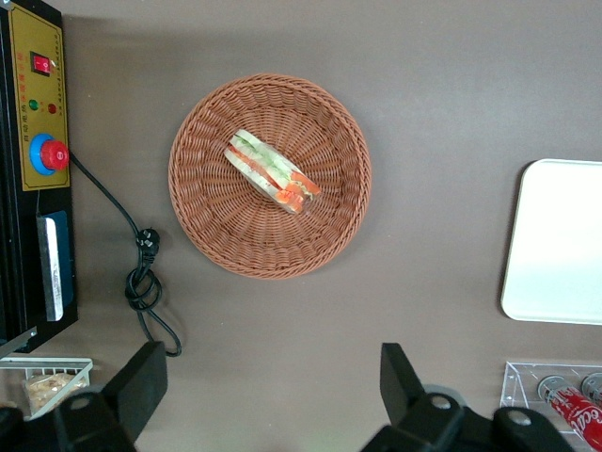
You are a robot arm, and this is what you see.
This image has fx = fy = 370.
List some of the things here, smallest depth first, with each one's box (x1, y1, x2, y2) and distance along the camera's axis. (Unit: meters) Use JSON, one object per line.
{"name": "wrapped sandwich", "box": [225, 129, 321, 214], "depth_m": 0.471}
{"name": "red soda can", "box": [537, 376, 602, 452], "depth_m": 0.552}
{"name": "brown wicker basket", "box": [168, 74, 372, 279], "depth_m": 0.582}
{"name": "white tray", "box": [501, 159, 602, 325], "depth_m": 0.592}
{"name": "black power cord", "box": [70, 151, 182, 357], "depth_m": 0.613}
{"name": "white plastic basket", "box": [0, 357, 93, 419], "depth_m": 0.626}
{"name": "clear plastic bin", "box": [500, 363, 602, 452], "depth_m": 0.630}

